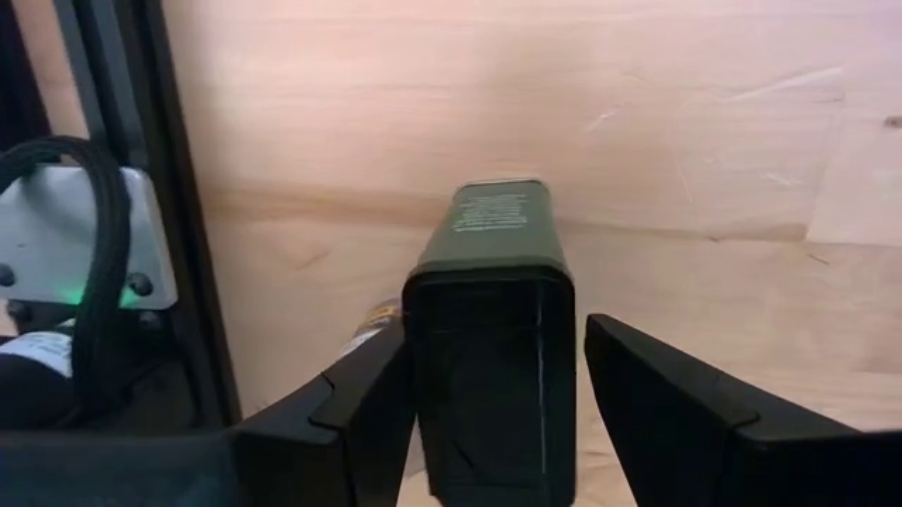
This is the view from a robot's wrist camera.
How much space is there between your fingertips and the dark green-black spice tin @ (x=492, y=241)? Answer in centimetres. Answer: 2.6
